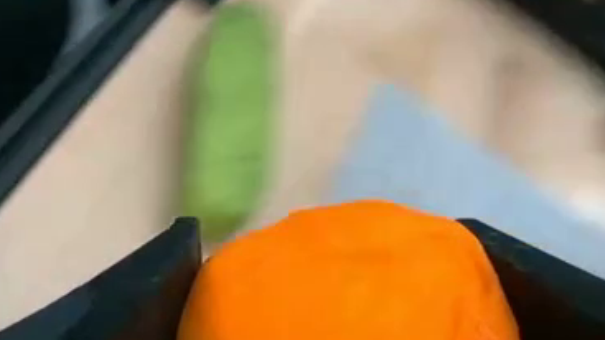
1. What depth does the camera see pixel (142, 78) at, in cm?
24.9 cm.
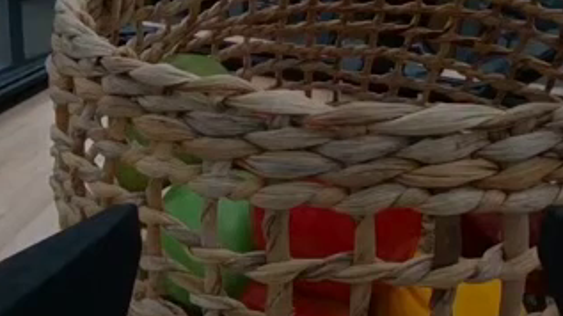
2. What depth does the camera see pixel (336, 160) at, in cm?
15.4 cm.
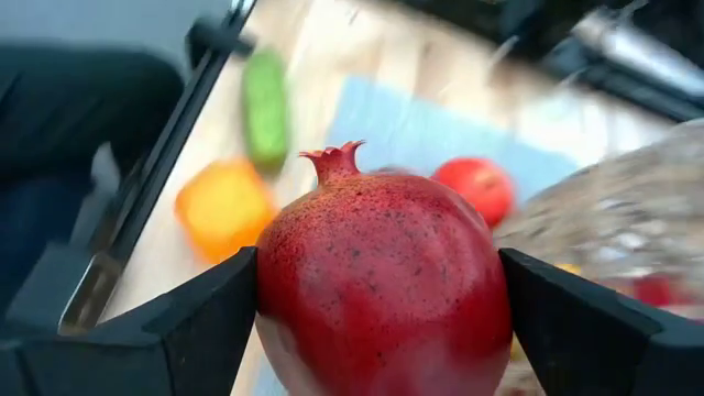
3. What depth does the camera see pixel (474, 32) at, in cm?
47.3 cm.
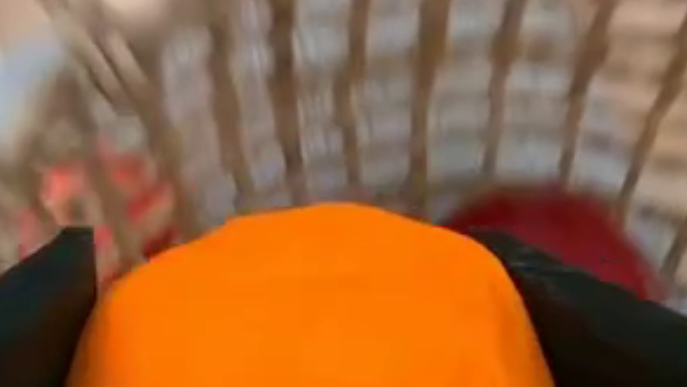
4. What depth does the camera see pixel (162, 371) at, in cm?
7.7 cm.
